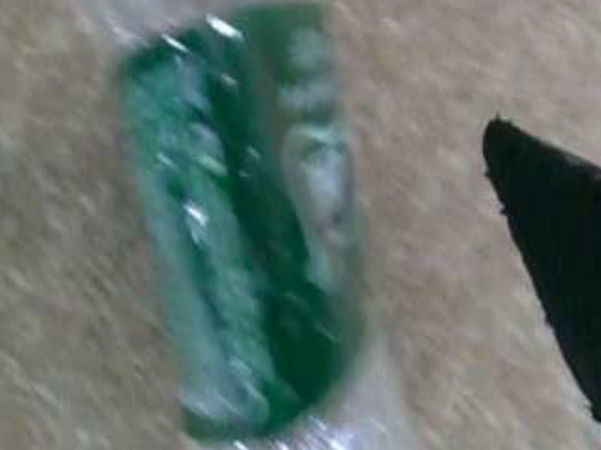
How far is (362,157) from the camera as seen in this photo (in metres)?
0.193

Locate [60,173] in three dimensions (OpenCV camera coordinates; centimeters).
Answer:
(-7.1, -1.1, 17.1)

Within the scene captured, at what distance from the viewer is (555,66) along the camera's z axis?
209 millimetres

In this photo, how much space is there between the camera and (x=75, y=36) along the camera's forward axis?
17.4 cm

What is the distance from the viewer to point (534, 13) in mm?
209

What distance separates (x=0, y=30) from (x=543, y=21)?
174 millimetres

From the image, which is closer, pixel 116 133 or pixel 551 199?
pixel 551 199

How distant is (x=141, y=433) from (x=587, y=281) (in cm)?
11.8

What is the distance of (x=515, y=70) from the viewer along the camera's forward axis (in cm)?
20.6

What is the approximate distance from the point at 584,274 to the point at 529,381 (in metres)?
0.100

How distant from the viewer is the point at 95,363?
0.556 ft

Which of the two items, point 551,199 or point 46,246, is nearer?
point 551,199

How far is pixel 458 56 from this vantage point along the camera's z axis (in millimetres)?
202

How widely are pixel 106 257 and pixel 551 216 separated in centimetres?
11.6

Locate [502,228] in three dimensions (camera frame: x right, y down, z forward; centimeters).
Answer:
(6.1, 0.0, 20.0)

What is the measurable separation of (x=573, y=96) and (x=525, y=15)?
24mm

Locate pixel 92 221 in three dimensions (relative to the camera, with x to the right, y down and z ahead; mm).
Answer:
(-61, 0, 172)

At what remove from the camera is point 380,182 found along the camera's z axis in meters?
0.193

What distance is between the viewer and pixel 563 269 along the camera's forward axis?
0.361 feet

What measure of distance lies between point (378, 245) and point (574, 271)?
0.087 metres
